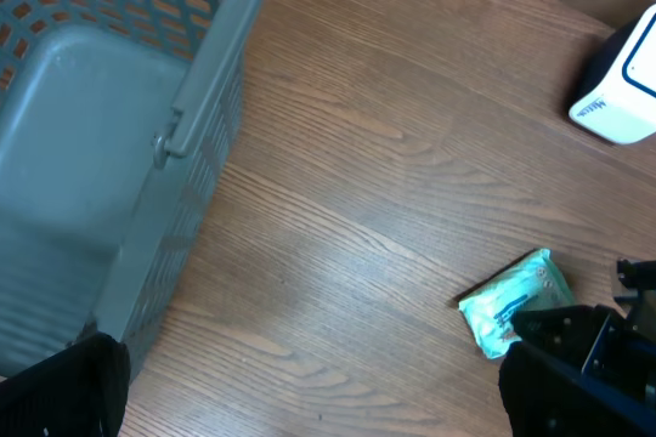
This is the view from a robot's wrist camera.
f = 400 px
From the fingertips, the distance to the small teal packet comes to 0.427 m.
